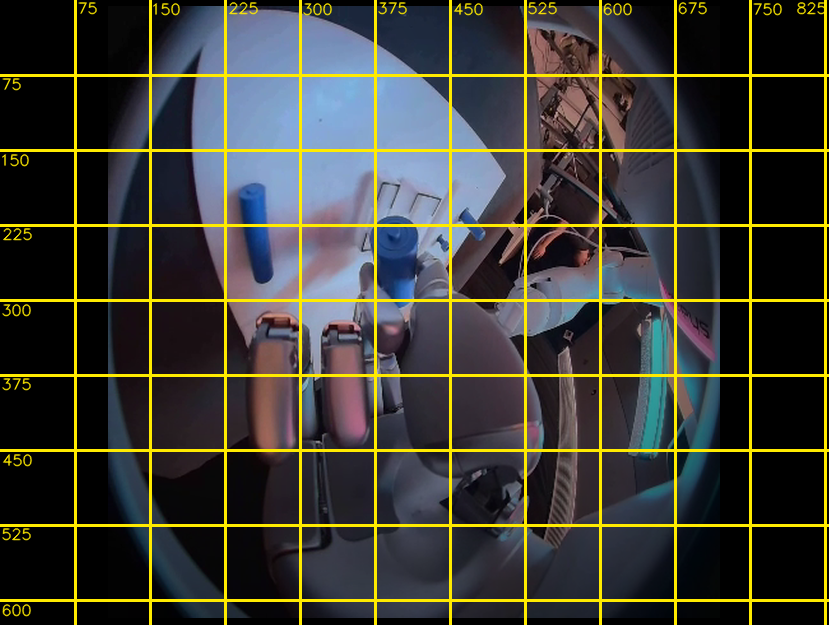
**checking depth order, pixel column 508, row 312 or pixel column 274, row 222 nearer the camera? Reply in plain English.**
In this photo, of pixel column 508, row 312 and pixel column 274, row 222, the one closer to the camera is pixel column 274, row 222.

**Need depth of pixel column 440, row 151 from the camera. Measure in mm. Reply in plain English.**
The z-distance from the camera to pixel column 440, row 151 is 131 mm.

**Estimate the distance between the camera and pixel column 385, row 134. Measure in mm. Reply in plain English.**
Pixel column 385, row 134 lies at roughly 91 mm from the camera.

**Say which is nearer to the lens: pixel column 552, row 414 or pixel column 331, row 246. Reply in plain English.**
When pixel column 552, row 414 and pixel column 331, row 246 are compared by distance to the camera, the closer is pixel column 331, row 246.

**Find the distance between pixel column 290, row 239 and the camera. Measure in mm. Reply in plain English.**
The image puts pixel column 290, row 239 at a depth of 98 mm.

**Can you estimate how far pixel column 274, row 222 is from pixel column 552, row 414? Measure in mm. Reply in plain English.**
A straight line from pixel column 552, row 414 to pixel column 274, row 222 would be 2601 mm long.

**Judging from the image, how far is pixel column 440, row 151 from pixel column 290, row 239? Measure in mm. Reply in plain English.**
Measured in 3D, the distance from pixel column 440, row 151 to pixel column 290, row 239 is 139 mm.

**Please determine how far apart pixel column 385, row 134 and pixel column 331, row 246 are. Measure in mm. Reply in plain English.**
distance from pixel column 385, row 134 to pixel column 331, row 246 is roughly 82 mm

